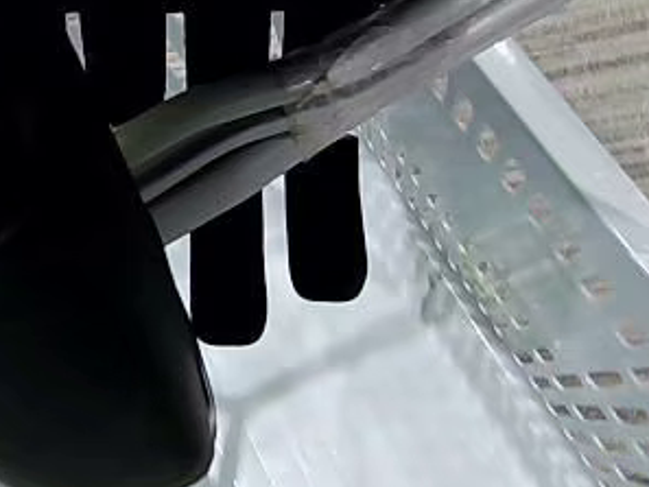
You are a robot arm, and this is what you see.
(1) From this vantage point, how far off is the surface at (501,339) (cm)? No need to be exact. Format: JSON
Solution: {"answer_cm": 44}
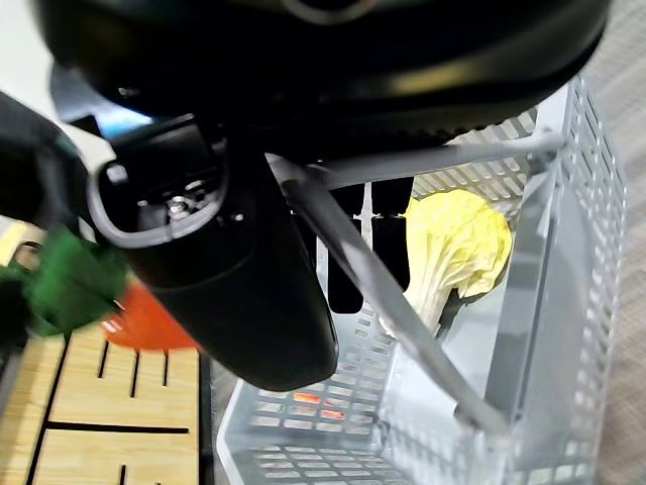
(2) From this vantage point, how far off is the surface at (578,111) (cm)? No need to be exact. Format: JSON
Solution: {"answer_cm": 20}
